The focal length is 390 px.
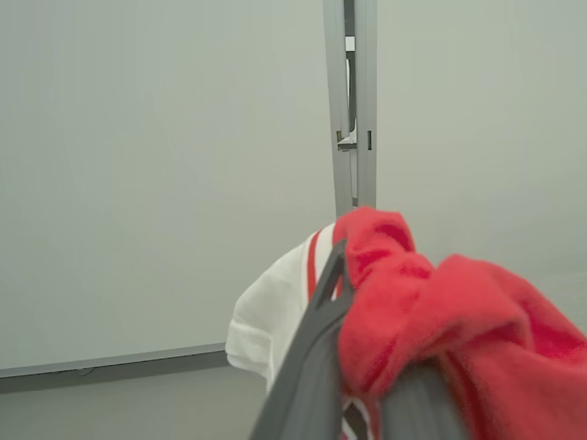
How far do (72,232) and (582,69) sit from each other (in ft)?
3.223

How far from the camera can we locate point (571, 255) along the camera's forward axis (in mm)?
794

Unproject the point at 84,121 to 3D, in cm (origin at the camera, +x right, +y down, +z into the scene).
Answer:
(-33.7, -15.9, 67.1)

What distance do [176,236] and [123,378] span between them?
14.42 inches

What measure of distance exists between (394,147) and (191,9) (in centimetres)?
40.1

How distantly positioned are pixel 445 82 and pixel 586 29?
11.01 inches

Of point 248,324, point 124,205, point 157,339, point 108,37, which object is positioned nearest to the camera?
point 248,324

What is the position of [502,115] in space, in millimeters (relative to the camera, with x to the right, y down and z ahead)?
(392, -197, 680)

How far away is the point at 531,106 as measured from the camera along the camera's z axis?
0.674 metres

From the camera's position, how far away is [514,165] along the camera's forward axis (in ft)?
2.345

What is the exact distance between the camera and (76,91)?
0.654m

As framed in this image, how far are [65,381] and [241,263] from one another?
1.601 feet

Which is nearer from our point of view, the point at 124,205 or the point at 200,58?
the point at 200,58

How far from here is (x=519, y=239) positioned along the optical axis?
77.4 cm

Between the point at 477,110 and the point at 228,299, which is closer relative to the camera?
the point at 477,110

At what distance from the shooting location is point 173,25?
2.043ft

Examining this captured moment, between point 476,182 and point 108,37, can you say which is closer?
point 108,37

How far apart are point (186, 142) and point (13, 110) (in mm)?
267

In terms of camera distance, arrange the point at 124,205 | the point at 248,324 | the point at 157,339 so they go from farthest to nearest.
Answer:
1. the point at 157,339
2. the point at 124,205
3. the point at 248,324

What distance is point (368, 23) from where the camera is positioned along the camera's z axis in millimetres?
626

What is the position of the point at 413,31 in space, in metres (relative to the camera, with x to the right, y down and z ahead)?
(0.201, -0.319, 0.629)

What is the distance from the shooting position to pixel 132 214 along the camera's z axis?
0.731m

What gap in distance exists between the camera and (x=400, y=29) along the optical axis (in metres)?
0.628
